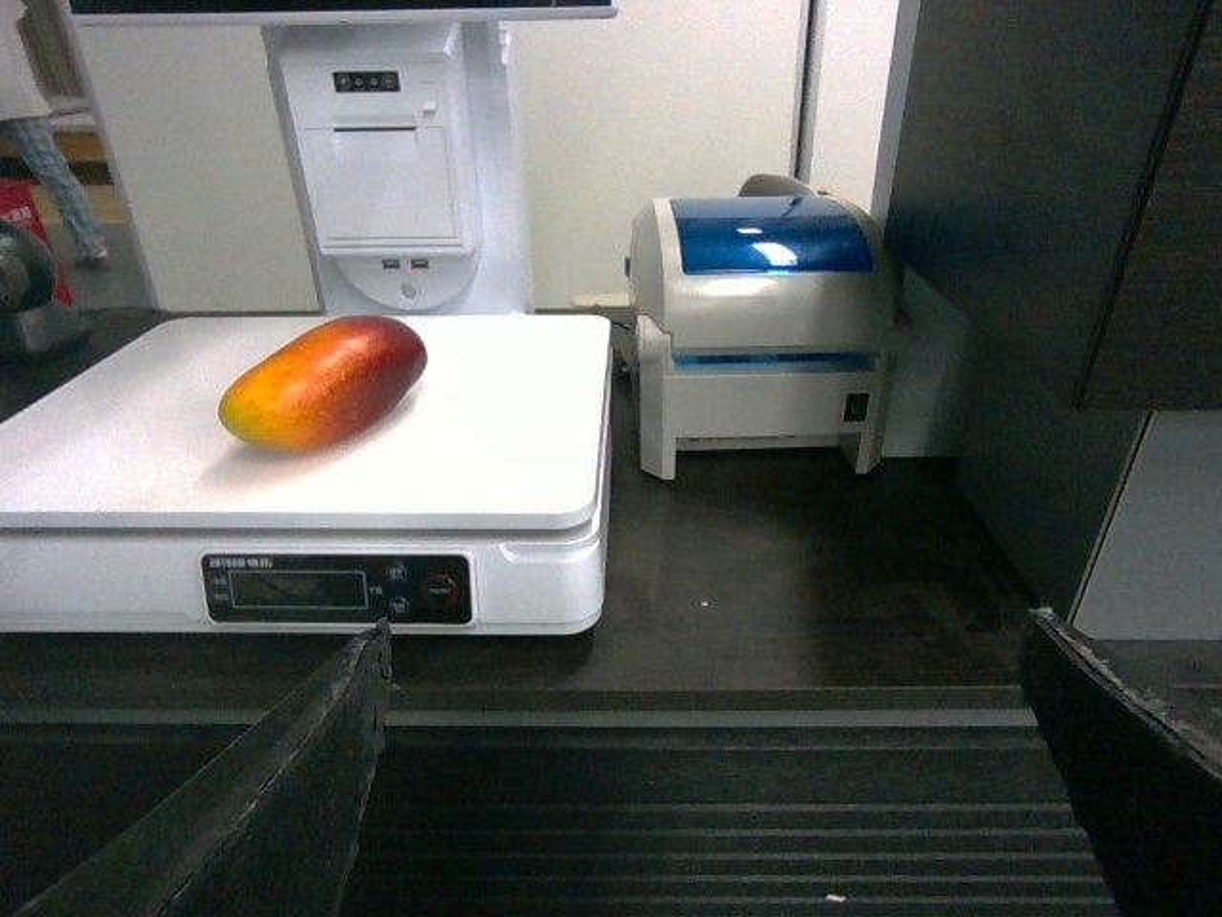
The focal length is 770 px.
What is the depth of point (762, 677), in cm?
39.1
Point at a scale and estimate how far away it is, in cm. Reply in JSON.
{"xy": [499, 537], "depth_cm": 37.2}
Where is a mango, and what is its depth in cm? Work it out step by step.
Pixel: (327, 383)
Edges: (244, 442), (413, 330)
Size in the image = sqrt((413 - 244)^2 + (442 - 330)^2) = 203 px
True size ≈ 11.1 cm
Distance = focal length * true size / size in the image = 770 * 11.1 / 203 = 42.1 cm
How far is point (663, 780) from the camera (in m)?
0.413
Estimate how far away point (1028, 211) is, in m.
0.316
